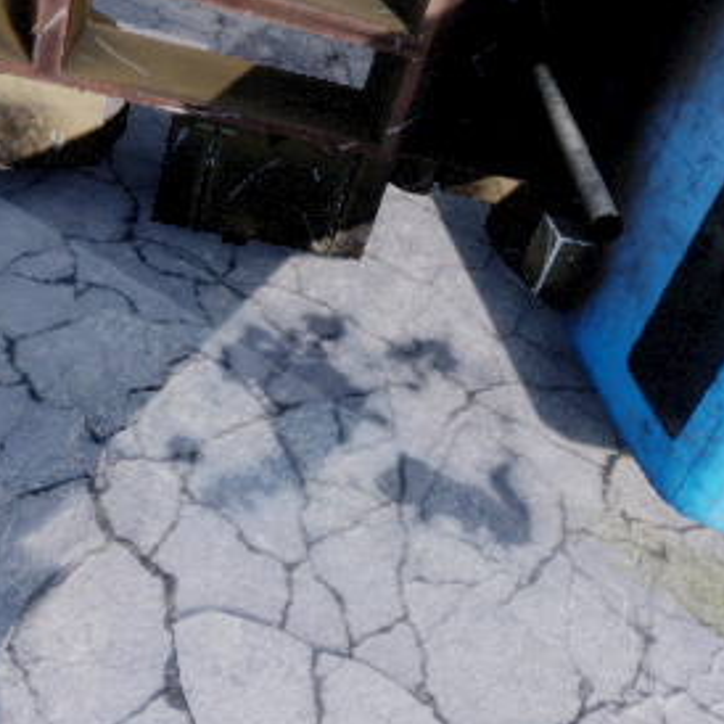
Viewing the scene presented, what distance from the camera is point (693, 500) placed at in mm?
4153

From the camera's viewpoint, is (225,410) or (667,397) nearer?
(225,410)

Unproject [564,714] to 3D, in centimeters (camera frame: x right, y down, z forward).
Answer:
(91, 153, 406)

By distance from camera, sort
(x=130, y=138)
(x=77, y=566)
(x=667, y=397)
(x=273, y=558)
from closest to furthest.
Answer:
(x=77, y=566), (x=273, y=558), (x=667, y=397), (x=130, y=138)

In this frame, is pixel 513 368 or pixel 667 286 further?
pixel 513 368

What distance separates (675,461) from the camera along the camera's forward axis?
422 centimetres

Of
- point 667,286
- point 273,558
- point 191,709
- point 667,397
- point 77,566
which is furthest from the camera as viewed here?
point 667,397

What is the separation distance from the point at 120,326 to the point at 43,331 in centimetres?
38

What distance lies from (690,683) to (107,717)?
8.90 ft

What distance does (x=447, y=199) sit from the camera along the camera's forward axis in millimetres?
6447

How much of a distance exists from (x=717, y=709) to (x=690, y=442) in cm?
128

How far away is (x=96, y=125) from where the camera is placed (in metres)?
5.06

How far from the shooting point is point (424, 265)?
5.83 m

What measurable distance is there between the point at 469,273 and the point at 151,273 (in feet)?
7.21

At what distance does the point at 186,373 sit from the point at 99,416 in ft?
1.73

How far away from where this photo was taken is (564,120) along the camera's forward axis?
400 centimetres

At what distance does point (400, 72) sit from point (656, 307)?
76.8 inches

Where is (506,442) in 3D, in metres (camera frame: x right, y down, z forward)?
(0.84, 0.42, 5.00)

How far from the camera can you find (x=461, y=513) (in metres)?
4.59

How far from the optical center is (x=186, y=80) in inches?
190

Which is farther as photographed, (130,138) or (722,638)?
(130,138)

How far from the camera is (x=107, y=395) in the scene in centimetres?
435

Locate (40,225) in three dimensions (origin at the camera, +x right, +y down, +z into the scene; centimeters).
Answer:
(-188, -84, 498)
